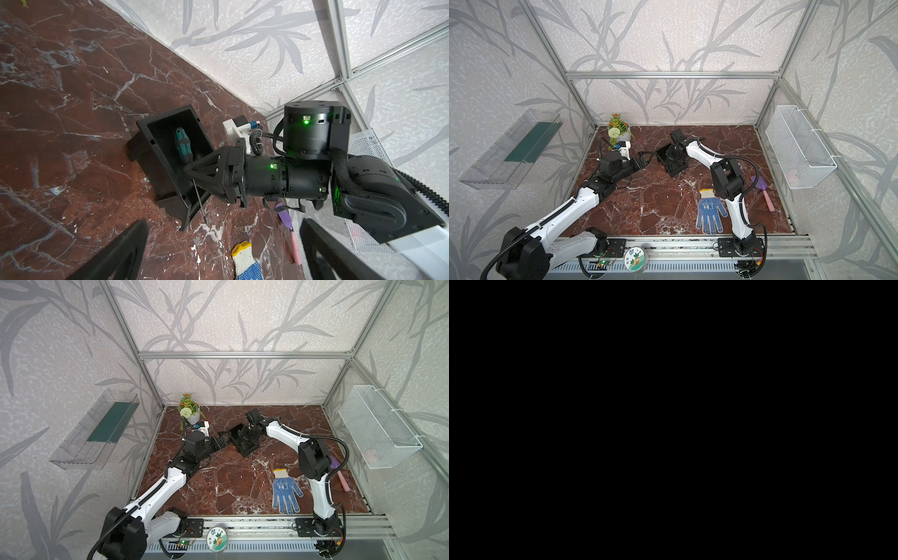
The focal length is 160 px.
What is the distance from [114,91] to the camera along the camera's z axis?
0.951 feet

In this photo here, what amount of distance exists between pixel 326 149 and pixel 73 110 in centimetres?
34.9

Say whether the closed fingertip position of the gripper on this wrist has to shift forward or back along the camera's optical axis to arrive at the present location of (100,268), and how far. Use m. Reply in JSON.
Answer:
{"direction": "back", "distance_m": 0.034}

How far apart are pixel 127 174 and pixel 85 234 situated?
0.282ft

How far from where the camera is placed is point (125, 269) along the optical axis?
7.9 cm

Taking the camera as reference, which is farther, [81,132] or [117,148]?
[117,148]

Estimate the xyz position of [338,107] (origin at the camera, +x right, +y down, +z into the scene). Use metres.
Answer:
(0.120, -0.031, 0.164)

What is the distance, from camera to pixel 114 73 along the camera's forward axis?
11.91 inches

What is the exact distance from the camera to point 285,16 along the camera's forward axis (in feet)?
1.507

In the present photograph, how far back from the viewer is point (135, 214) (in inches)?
9.95

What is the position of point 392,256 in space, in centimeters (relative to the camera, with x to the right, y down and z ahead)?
(55.7, 36.3, 51.8)

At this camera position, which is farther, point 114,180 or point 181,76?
point 181,76

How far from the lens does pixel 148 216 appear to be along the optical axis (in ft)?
0.872

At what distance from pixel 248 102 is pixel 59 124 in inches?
27.38

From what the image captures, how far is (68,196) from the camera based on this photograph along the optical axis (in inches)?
7.99

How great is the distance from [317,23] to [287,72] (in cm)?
18.8

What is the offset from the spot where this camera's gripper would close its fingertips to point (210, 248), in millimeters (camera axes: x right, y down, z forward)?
(-29, 165, 240)

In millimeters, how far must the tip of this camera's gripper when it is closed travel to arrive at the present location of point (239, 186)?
107

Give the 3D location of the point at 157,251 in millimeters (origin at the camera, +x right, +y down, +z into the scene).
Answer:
(-108, 173, 259)

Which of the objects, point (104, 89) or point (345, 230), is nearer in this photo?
point (104, 89)

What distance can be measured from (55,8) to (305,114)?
0.420 metres

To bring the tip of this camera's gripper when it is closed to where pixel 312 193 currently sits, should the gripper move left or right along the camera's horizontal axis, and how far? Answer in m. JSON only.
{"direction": "right", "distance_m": 0.113}

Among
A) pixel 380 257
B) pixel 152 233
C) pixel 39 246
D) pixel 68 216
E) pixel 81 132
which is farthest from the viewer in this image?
pixel 380 257

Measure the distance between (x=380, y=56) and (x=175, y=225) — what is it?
912 millimetres

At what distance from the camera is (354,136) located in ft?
1.849

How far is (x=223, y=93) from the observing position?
23.39 inches

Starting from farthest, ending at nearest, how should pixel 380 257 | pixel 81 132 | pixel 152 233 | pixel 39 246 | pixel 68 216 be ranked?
pixel 380 257, pixel 152 233, pixel 81 132, pixel 68 216, pixel 39 246
